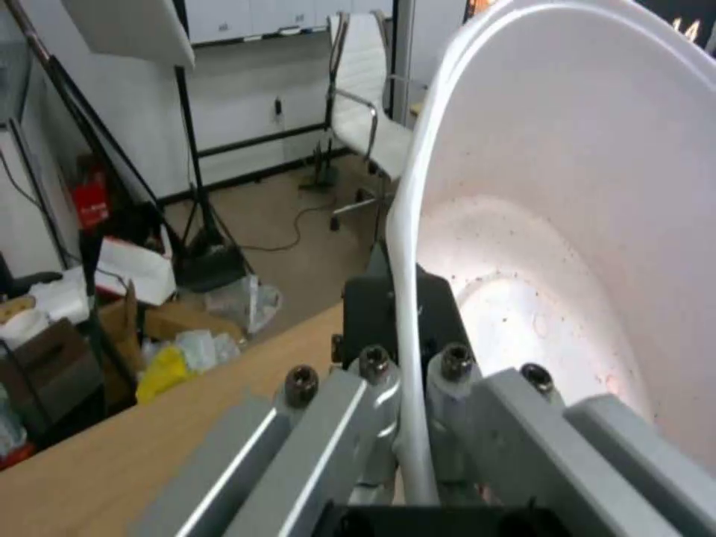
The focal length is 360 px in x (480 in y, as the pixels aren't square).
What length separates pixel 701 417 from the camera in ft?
0.64

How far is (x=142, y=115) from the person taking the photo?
2.27 m

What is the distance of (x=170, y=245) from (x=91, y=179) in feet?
1.89

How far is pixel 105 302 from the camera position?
1.44 m

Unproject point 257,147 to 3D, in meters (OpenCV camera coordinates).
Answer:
(-0.758, -0.701, 2.746)

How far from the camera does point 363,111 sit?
81.13 inches

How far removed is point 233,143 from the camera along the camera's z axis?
2557 mm

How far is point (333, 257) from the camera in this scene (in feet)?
7.36

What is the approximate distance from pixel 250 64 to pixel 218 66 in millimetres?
219

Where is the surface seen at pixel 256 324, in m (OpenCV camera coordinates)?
(-0.486, 0.198, 1.747)

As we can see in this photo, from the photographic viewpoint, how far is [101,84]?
82.43 inches

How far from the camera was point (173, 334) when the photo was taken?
1.57 meters

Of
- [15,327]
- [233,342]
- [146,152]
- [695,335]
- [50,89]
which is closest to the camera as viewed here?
[695,335]

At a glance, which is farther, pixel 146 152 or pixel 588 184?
pixel 146 152

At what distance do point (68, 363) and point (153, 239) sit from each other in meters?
1.34

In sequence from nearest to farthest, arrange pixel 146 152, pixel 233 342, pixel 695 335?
pixel 695 335 → pixel 233 342 → pixel 146 152

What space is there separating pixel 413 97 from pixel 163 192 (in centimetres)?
199.1

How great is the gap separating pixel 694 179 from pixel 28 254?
176.1 centimetres

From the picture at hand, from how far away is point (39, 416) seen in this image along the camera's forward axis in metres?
0.68

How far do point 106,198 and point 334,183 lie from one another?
1.53 m

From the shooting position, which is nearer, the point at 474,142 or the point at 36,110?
the point at 474,142

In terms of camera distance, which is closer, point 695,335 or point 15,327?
point 695,335

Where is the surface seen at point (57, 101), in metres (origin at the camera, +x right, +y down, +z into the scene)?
(-1.677, -0.704, 1.992)
